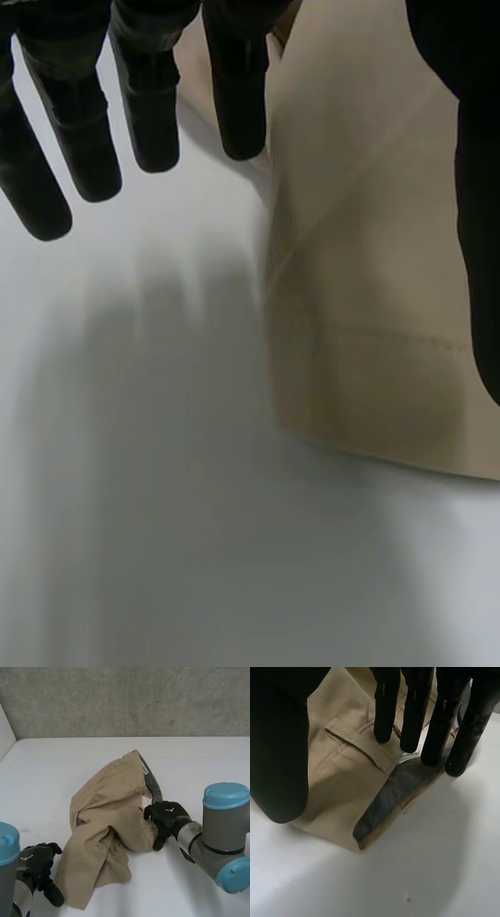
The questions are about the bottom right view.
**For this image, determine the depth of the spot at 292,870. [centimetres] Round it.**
18 cm

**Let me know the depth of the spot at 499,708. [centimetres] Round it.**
55 cm

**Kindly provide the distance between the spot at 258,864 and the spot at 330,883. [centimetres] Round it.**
7 cm

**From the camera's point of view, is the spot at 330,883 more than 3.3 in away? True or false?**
true

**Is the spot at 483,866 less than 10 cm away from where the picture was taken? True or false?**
false

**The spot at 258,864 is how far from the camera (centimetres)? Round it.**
18 cm

